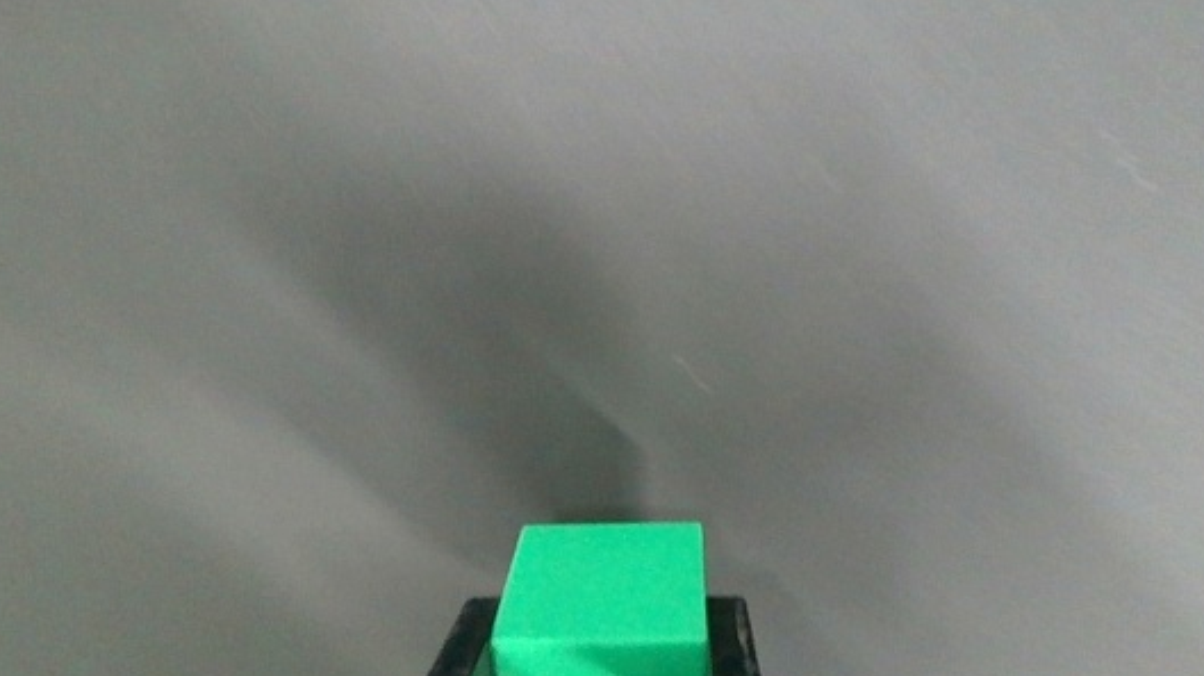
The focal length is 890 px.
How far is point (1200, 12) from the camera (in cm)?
14.7
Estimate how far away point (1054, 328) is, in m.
0.17
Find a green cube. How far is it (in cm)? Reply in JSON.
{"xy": [602, 658], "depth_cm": 14.1}
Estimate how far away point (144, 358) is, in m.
0.18
